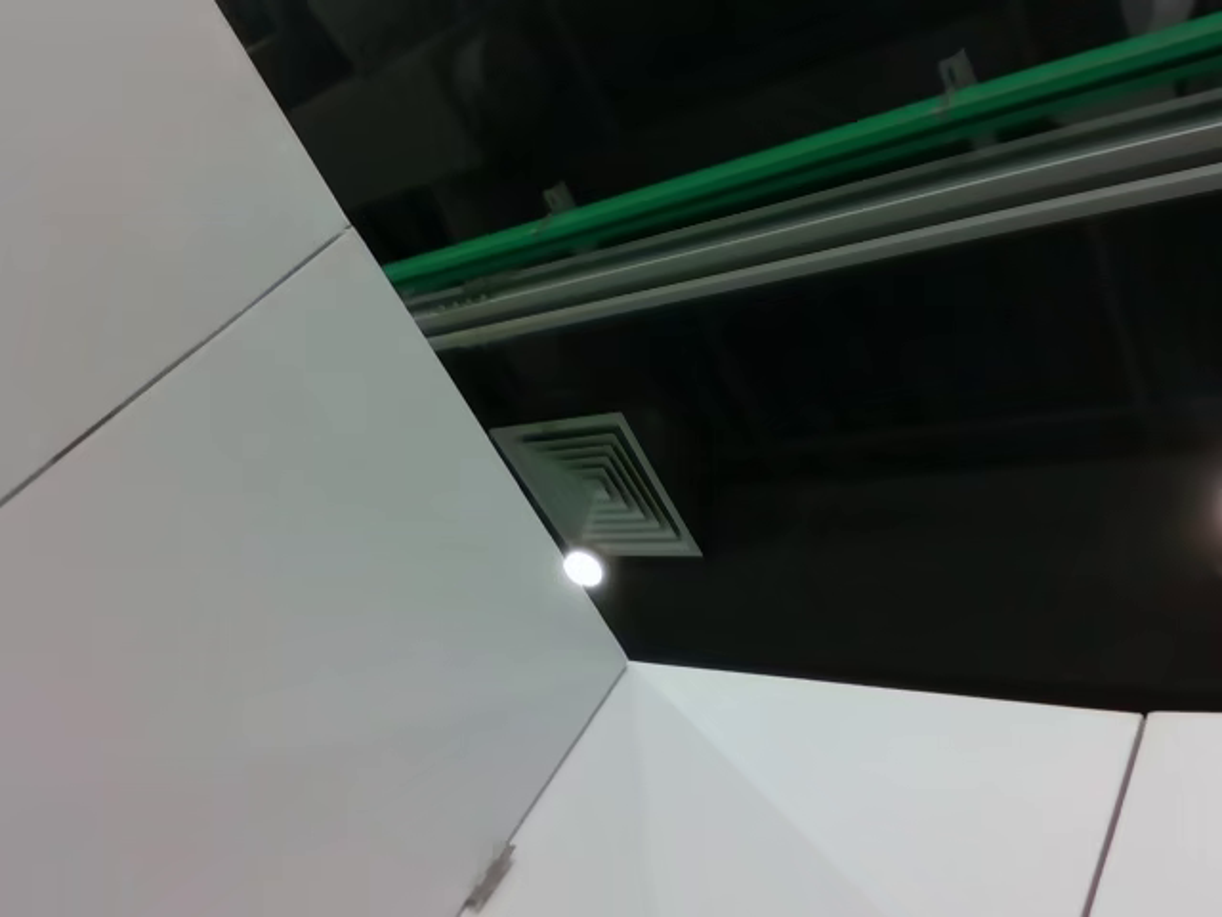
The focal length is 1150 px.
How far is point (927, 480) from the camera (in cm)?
283.5
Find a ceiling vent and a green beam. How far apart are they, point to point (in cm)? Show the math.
Ceiling vent: at (596, 488), depth ~ 334.6 cm
Green beam: at (841, 142), depth ~ 205.9 cm
Gap across the image ~ 79.2 cm
Depth gap = 334.6 - 205.9 = 128.7 cm
Distance = sqrt(gap across the image**2 + depth gap**2) = sqrt(79.2**2 + 128.7**2) = 151.1 cm
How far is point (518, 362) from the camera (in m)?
3.15
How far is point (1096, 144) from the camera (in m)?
1.79
